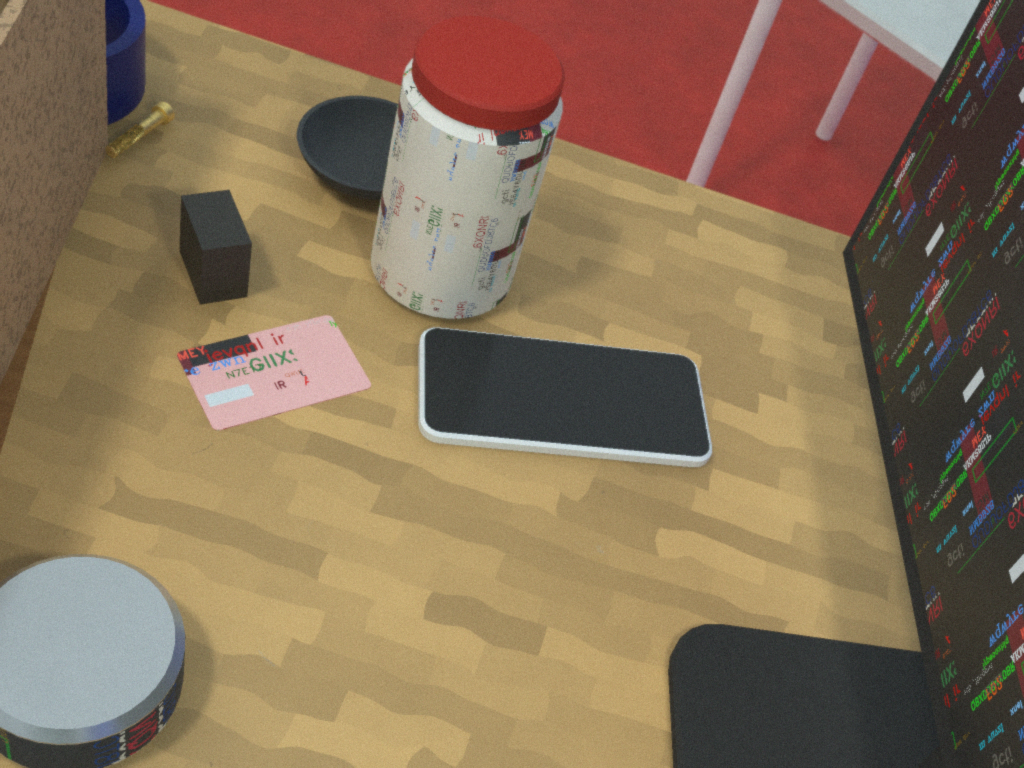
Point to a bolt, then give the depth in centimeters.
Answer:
(141, 129), 76.6 centimeters

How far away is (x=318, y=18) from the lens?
2.167 metres

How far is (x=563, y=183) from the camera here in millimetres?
828

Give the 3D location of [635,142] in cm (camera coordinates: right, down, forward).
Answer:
(19.8, -38.7, 213.0)

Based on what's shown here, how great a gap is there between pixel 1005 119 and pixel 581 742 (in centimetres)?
31.9

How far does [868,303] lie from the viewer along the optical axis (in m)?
0.656

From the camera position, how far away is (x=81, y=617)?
533 millimetres

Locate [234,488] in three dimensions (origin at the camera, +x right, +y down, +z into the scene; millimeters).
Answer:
(-132, 50, 630)

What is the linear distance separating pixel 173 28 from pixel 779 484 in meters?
0.476

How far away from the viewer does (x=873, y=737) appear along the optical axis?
1.979 feet

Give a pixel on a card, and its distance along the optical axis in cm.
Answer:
[272,372], 68.0 cm

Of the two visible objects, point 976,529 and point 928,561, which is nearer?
point 976,529

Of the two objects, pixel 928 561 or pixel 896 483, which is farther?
pixel 896 483

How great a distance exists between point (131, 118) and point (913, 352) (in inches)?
18.42

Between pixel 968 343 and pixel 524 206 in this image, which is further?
pixel 524 206

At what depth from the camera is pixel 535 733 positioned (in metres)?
0.580

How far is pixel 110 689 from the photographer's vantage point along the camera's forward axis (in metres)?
0.516

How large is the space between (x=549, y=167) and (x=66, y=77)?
0.306 meters

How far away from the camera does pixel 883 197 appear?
0.659 metres
